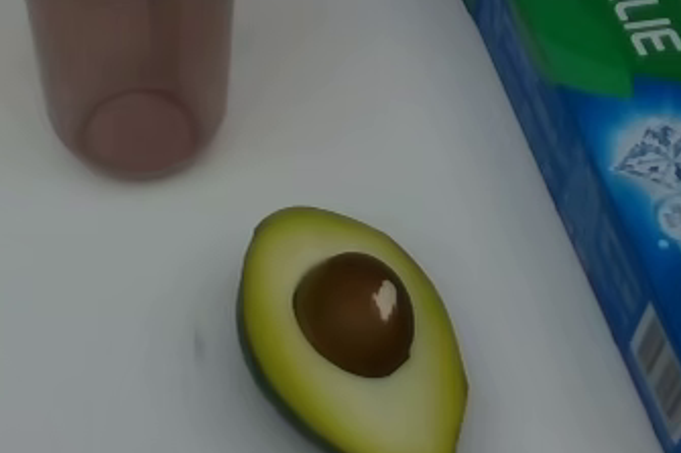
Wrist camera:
[request] From this photo, how wide is the avocado at (346, 326)?
[reply] 8.2cm
[request] Estimate depth: the avocado at (346, 326).
[reply] 34.7cm
